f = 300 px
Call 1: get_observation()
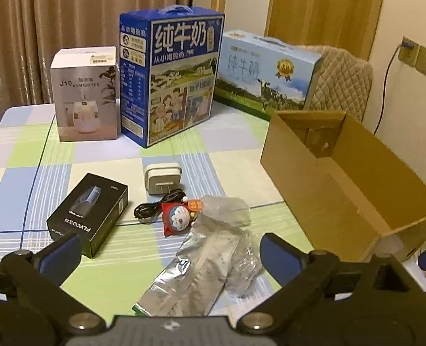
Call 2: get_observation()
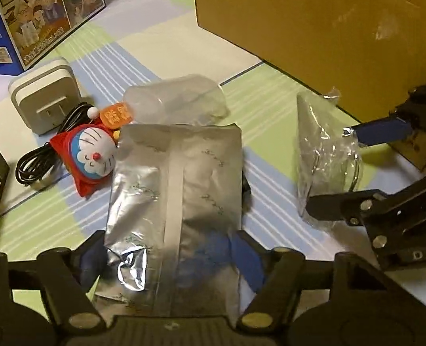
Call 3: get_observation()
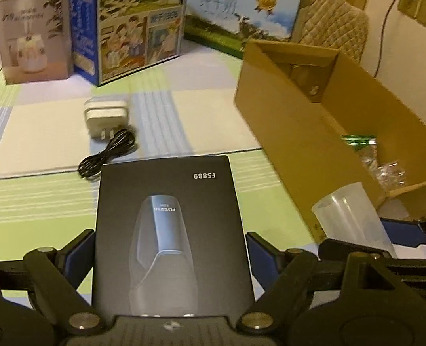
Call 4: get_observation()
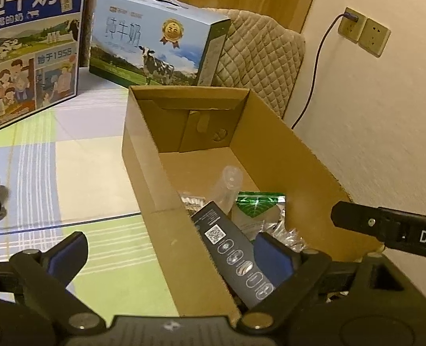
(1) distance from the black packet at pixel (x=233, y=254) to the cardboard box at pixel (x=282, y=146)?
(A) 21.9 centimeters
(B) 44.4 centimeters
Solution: A
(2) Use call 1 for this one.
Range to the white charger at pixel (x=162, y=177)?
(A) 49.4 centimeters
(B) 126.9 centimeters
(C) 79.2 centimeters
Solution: A
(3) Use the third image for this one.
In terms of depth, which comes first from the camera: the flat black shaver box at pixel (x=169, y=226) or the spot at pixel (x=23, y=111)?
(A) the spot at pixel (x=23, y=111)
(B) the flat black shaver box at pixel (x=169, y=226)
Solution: B
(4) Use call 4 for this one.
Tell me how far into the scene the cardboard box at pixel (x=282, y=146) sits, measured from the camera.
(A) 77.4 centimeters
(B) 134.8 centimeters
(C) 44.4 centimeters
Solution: C
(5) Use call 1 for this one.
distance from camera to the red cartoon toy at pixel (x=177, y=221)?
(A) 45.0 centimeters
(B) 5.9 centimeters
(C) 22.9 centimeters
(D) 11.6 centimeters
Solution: A
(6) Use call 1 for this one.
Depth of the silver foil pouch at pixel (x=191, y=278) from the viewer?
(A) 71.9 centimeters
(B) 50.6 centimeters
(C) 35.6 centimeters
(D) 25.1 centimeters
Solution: C
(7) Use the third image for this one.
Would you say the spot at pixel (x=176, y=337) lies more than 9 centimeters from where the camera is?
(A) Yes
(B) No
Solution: B
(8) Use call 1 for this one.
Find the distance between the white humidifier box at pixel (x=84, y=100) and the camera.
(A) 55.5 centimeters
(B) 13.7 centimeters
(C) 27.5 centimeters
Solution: A
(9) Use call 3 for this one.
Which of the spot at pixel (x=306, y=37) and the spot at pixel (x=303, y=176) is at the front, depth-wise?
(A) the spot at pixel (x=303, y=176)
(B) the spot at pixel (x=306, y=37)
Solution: A
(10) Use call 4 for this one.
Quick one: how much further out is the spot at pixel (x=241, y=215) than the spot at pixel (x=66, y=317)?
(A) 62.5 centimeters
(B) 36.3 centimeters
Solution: B
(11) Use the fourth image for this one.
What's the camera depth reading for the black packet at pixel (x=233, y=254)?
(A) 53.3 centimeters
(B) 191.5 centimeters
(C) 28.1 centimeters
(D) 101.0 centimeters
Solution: C
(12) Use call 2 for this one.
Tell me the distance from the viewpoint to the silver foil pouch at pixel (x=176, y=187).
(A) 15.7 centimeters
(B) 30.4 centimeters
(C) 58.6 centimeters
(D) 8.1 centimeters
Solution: A
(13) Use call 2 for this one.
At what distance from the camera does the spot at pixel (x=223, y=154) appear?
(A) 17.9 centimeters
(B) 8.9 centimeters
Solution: A
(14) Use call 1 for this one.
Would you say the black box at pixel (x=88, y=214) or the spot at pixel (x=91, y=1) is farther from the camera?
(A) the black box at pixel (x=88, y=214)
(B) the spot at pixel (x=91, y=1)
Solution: B
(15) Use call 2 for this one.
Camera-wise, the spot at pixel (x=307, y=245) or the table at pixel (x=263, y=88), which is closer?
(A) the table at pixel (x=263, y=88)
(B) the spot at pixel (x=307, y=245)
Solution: B
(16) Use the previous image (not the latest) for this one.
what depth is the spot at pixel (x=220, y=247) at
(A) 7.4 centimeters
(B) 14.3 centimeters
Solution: B
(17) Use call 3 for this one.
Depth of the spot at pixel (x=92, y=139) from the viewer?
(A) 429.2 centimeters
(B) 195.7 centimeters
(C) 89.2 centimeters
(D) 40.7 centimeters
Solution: D
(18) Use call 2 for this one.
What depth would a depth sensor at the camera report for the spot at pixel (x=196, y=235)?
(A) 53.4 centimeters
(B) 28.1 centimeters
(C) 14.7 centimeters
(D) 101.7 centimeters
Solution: C
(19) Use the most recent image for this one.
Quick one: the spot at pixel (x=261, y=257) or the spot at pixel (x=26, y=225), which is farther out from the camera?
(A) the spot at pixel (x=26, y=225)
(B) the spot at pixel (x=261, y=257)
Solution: A
